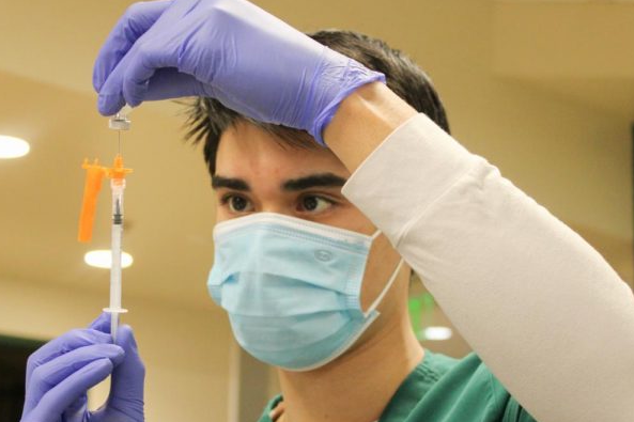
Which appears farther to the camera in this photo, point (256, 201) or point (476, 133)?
point (476, 133)

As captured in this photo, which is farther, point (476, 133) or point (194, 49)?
point (476, 133)

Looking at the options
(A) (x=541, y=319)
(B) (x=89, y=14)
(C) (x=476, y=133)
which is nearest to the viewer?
(A) (x=541, y=319)

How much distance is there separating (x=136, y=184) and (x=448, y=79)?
1.06 m

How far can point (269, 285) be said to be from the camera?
1532 mm

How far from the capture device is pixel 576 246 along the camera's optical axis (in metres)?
0.96

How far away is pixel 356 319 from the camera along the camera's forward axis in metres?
1.54

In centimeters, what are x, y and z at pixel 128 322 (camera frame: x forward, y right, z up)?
(580, -83, -49)

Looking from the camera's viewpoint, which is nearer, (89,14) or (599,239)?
(89,14)

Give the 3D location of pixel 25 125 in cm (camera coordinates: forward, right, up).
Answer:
(368, -81, 24)

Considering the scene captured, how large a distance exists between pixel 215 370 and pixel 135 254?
1213mm

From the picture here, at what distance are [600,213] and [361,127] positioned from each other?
394cm

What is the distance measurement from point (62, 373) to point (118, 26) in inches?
13.2

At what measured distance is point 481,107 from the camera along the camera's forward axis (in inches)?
175

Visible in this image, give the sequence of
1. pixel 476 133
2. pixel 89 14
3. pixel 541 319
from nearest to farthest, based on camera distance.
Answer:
pixel 541 319, pixel 89 14, pixel 476 133

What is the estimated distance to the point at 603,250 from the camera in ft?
16.7

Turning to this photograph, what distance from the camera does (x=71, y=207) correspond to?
4.57 m

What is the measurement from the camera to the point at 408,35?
4.20 m

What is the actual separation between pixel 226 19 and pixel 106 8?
2414 millimetres

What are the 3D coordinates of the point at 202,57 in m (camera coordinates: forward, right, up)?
(1.10, -0.09, 0.13)

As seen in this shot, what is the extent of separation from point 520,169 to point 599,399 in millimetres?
3661

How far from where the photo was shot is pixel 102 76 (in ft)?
4.27

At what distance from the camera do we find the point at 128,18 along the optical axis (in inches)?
49.5
